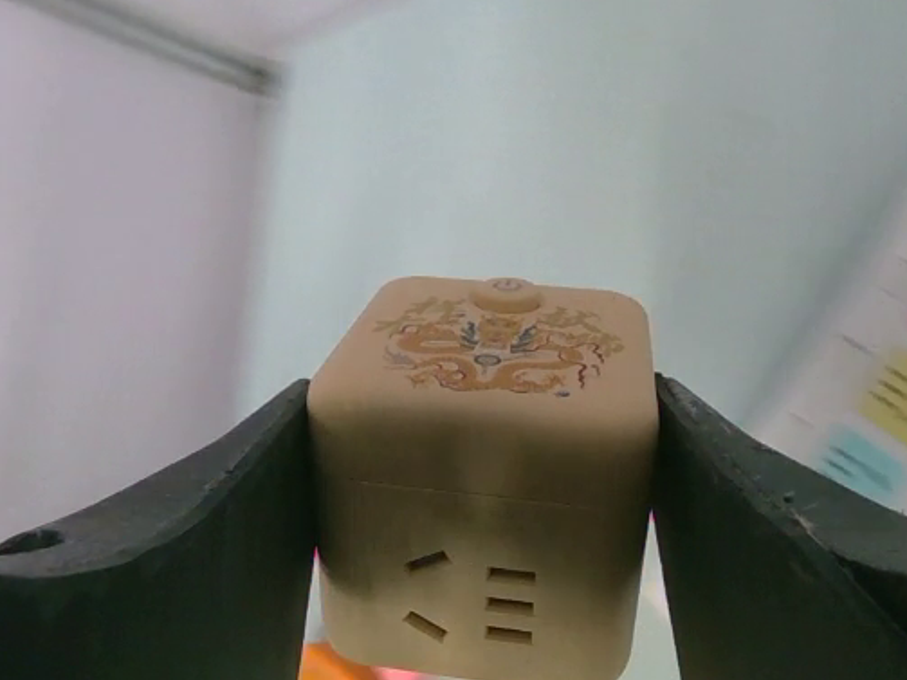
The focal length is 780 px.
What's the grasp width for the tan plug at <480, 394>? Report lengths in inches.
2.0 in
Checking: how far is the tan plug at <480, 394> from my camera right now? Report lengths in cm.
11.9 cm
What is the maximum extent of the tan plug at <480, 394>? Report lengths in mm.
73 mm
